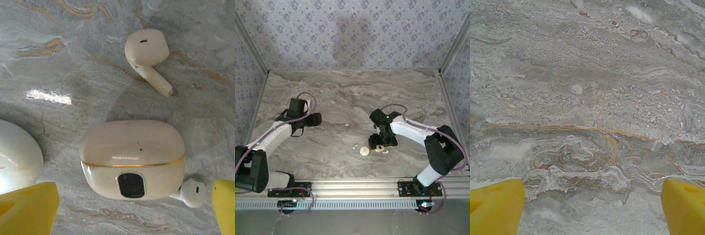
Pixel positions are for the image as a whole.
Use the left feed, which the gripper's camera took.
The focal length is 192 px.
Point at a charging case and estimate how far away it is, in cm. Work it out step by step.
Pixel: (132, 156)
Edge pixels: (81, 160), (184, 160)
Span in the image = 184 - 81 = 103 px
Real span ≈ 5.1 cm
Depth = focal length · real span / span in the image = 192 · 5.1 / 103 = 9.5 cm
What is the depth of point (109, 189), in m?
0.097
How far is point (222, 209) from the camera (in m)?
0.084
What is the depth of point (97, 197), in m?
0.135
